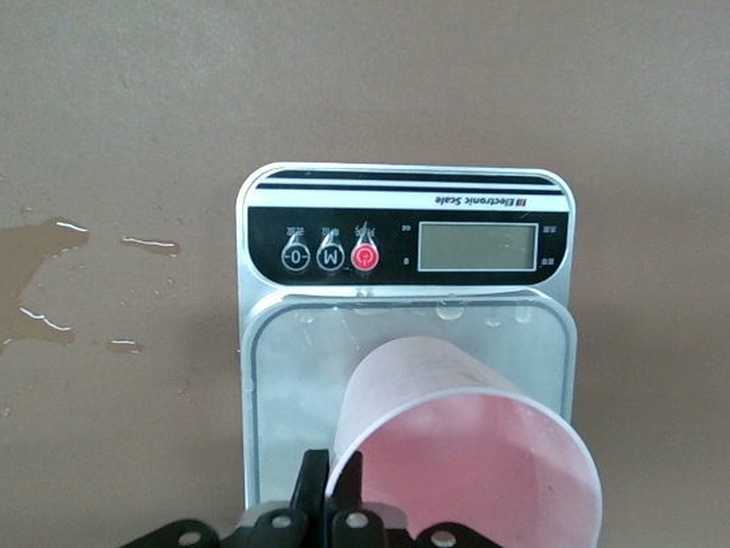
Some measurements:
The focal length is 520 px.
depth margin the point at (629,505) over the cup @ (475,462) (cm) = 7
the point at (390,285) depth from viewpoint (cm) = 23
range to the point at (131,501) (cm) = 25
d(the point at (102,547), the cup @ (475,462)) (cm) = 18
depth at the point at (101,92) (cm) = 22
